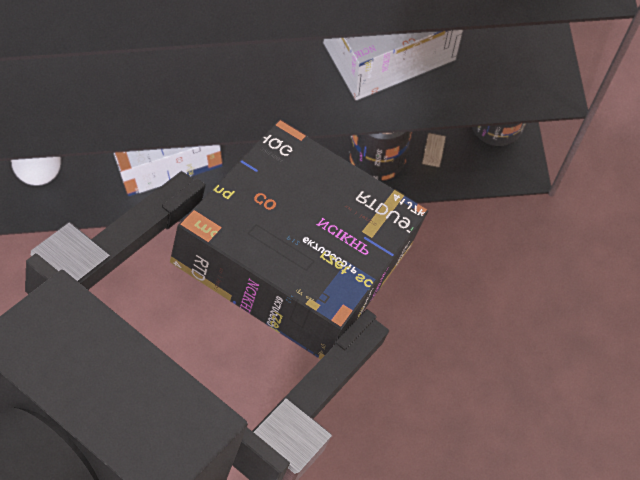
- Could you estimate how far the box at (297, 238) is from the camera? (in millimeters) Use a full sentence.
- The scene depth at the box at (297, 238) is 448 mm.
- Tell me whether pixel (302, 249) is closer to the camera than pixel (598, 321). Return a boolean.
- true
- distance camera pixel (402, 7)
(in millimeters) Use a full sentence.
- Along the camera's viewing axis, pixel (402, 7) is 990 mm out.
